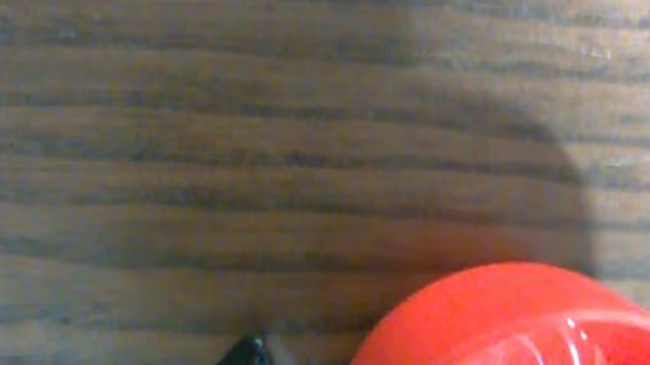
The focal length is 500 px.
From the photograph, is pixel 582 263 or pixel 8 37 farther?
pixel 582 263

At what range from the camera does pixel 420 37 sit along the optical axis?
3.60 inches

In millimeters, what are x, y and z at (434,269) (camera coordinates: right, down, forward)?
(22, 17, 99)

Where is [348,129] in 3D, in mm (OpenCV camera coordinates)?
(4, -10, 92)

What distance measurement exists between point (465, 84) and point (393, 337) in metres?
0.049

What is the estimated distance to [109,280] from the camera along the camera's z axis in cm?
9.1

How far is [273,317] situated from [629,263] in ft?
0.248

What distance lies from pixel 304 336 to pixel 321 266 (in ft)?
0.047

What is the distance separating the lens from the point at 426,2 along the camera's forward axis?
9.1cm

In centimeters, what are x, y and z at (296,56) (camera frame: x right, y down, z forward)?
(-0.5, -2.2, 8.9)

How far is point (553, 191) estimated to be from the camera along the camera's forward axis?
100 mm

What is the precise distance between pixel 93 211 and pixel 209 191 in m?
0.020

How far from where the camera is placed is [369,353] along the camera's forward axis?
9.4 cm

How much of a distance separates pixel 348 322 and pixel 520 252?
0.037m

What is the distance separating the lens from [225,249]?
3.66 inches

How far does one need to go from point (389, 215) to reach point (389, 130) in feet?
0.053

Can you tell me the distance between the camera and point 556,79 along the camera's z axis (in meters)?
0.096

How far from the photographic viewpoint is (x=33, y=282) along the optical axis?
8.9 centimetres

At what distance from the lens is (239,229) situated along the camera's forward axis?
0.093m
